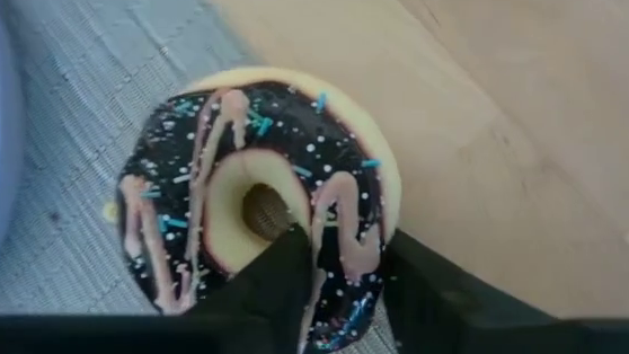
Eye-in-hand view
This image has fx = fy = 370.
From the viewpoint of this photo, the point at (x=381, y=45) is one hundred twenty-three millimetres away.
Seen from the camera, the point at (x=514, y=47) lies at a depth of one hundred seventeen millimetres.
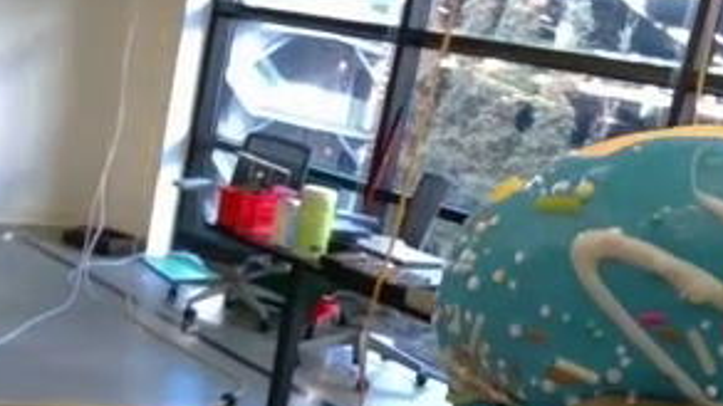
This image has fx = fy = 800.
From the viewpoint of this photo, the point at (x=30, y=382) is three thousand two hundred eighty-five millimetres away.
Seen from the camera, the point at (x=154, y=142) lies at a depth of five thousand three hundred eighty millimetres.
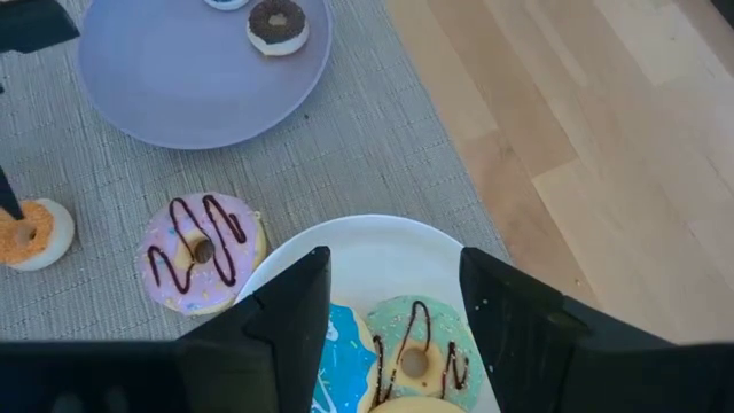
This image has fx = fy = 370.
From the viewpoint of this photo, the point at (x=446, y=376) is two hundred twenty-three millimetres away.
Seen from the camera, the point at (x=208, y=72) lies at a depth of three hundred thirteen millimetres.
